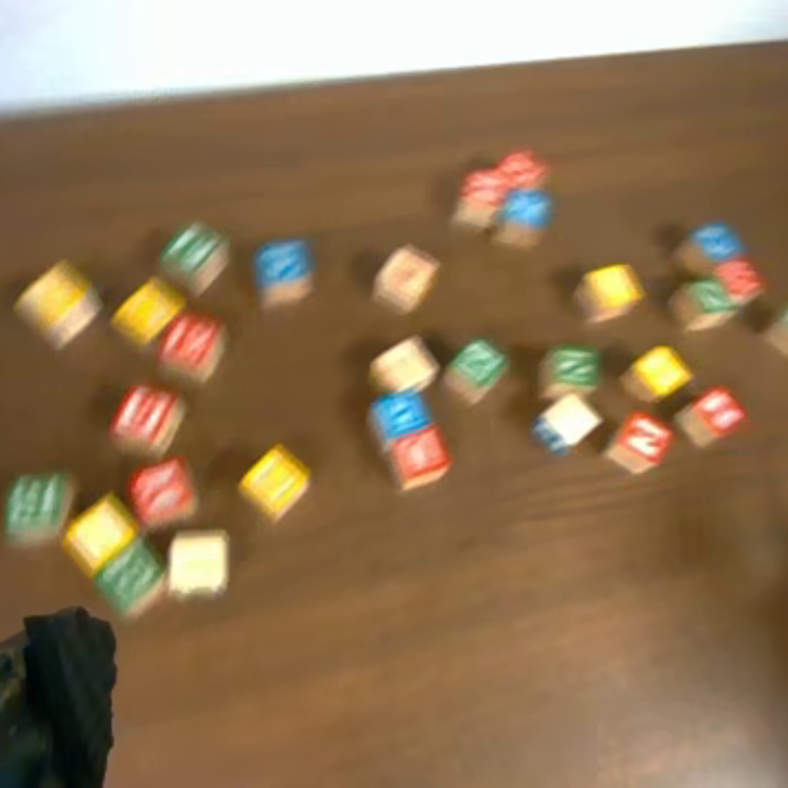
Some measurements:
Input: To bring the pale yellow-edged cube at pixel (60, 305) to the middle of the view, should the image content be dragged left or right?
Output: right
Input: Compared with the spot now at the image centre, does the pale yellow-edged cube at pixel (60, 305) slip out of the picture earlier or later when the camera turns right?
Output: earlier
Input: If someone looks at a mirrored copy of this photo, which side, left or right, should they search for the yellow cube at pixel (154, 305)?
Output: right
